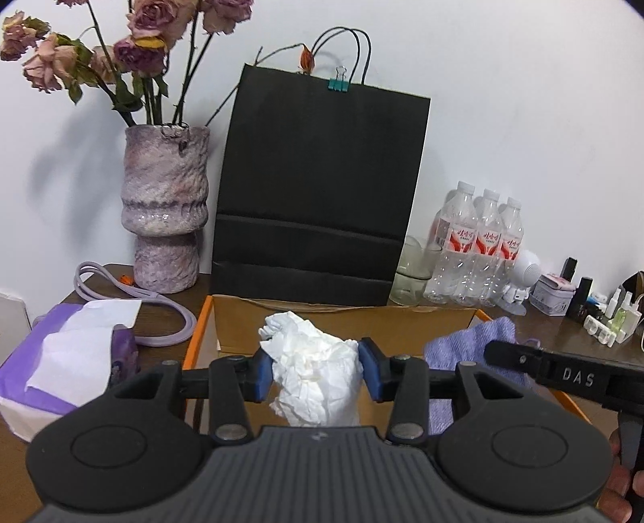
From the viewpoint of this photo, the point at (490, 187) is 0.511m away.
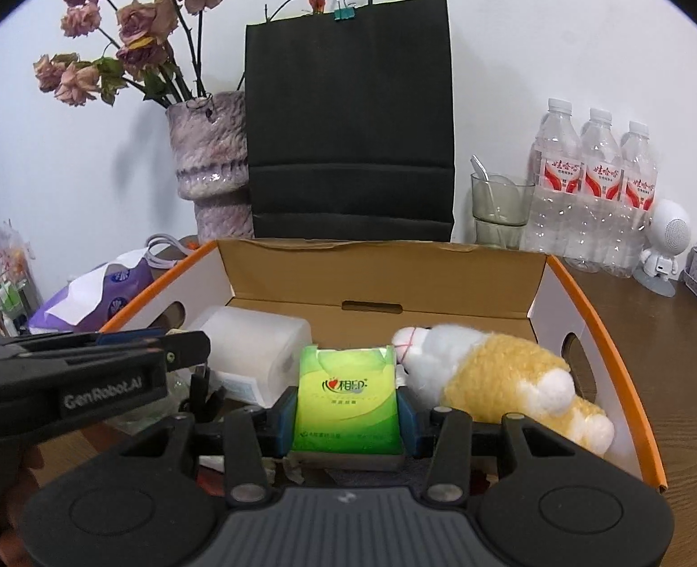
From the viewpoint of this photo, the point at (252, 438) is 0.075m away.
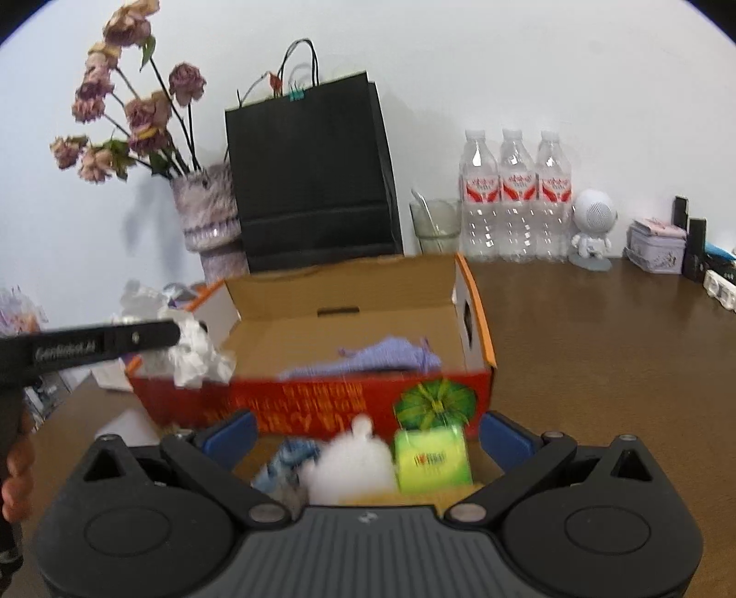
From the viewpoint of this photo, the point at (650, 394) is 0.240m away.
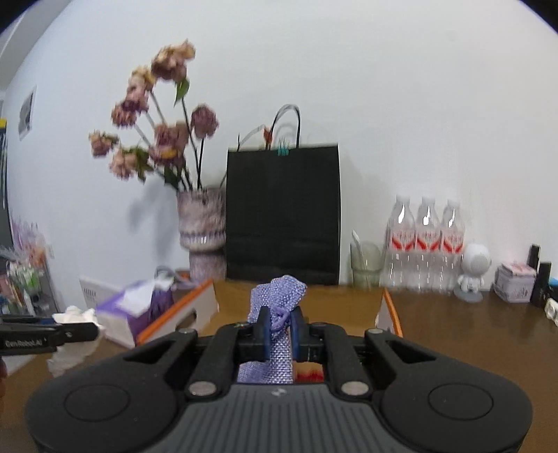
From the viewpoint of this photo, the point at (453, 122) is 0.462m away.
